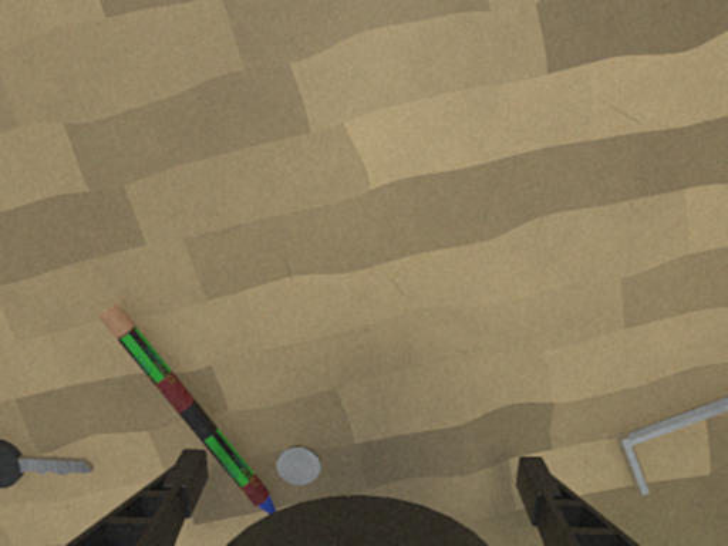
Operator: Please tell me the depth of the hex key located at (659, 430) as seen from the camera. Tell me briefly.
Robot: The depth is 210 millimetres.
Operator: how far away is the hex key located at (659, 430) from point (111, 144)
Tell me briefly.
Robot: Somewhere around 244 millimetres.
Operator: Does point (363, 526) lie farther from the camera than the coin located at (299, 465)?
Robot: no
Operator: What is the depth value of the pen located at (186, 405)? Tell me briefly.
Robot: Around 206 millimetres.
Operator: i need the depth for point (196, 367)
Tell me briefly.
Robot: Roughly 209 millimetres from the viewpoint.
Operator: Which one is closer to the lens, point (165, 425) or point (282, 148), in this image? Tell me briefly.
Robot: Point (282, 148) is the nearer one.
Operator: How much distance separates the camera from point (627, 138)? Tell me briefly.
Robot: Roughly 180 millimetres.
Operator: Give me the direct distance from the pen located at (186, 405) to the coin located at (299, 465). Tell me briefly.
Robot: Roughly 56 millimetres in a straight line.
